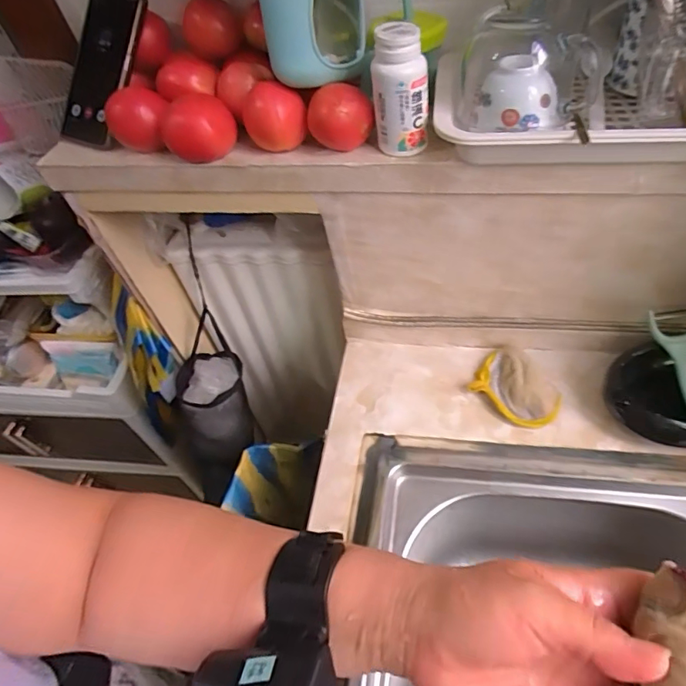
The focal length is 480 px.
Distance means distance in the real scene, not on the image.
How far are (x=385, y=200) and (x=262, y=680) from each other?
387 millimetres

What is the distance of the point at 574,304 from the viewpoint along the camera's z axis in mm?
535

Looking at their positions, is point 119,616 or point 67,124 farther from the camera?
point 67,124

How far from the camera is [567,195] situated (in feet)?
1.389

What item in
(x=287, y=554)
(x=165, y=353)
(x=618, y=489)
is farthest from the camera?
(x=165, y=353)

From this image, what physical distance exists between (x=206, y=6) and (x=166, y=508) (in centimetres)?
46.0

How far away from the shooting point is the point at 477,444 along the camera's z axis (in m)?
0.534

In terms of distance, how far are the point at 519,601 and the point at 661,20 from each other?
1.317 feet

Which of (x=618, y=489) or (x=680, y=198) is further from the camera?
(x=618, y=489)

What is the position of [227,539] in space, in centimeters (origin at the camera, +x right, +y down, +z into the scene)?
(-6.5, 11.3, 30.6)

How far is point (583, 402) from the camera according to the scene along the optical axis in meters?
0.539

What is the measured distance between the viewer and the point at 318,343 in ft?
2.585

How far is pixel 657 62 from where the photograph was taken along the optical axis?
305mm

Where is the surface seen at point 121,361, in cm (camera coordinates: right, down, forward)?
(-36.5, 2.5, 85.7)

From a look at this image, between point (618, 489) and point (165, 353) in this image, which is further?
point (165, 353)

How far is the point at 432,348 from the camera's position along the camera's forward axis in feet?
2.042

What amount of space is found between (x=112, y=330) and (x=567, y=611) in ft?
2.623

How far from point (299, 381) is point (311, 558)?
602 mm

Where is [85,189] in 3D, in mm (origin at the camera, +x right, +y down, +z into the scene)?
(-267, -164, 518)

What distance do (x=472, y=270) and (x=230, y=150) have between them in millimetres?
289

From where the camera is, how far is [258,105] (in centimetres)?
44.1

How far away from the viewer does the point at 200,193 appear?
1.639 ft

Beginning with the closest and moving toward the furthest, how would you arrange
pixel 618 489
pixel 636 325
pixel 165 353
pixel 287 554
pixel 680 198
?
pixel 287 554 < pixel 680 198 < pixel 618 489 < pixel 636 325 < pixel 165 353
